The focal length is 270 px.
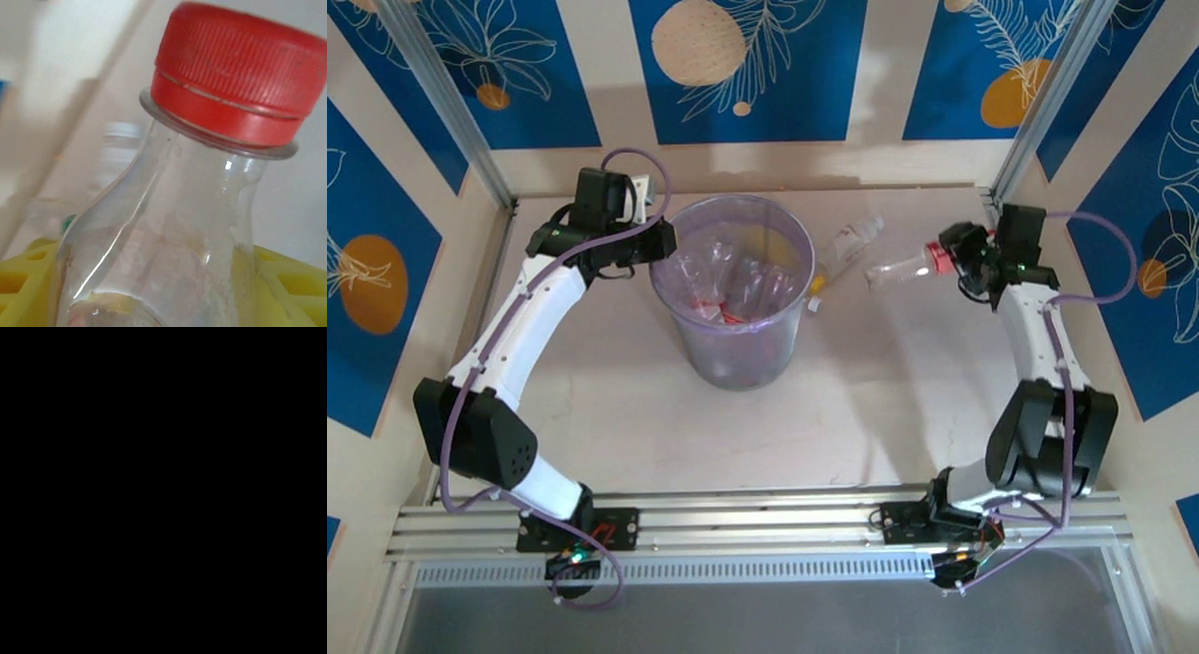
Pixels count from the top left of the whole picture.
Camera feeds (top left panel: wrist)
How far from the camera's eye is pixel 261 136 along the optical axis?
0.210 ft

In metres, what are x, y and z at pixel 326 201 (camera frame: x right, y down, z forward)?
(0.137, 0.033, 0.232)

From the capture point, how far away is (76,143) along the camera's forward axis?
48.2cm

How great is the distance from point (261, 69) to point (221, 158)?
22mm

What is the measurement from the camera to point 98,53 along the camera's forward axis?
0.422 meters

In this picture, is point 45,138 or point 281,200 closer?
point 281,200

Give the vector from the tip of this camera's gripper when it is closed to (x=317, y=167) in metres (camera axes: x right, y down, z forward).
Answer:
(0.137, -0.030, 0.144)

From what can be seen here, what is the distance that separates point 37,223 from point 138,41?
340 millimetres

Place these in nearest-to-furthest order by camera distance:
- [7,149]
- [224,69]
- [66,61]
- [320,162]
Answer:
1. [224,69]
2. [320,162]
3. [66,61]
4. [7,149]

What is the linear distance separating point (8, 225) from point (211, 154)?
68.3 centimetres

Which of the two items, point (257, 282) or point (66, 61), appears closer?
point (257, 282)

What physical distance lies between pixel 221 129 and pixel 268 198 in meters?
0.220

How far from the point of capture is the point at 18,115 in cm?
42.8

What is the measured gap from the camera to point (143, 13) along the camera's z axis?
396 mm

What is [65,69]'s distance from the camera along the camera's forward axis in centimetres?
41.3

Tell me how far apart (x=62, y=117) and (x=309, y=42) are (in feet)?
1.546

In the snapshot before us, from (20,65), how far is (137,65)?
168mm

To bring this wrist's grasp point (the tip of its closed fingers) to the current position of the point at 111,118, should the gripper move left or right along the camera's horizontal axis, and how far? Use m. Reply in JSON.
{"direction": "left", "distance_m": 0.080}

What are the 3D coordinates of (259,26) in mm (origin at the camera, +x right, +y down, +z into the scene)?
(20, -29, 56)

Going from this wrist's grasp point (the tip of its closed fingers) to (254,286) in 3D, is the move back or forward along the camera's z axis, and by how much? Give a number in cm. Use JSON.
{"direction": "back", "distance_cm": 2.0}

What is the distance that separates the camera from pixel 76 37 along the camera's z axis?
0.385m

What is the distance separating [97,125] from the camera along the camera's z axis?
0.446 metres

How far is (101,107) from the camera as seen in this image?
44.3 cm

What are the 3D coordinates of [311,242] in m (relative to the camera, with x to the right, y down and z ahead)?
(0.128, 0.068, 0.236)

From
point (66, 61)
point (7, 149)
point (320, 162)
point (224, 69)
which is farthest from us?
point (7, 149)

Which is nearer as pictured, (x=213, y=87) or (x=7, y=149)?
(x=213, y=87)

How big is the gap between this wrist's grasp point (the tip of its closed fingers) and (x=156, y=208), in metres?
0.031
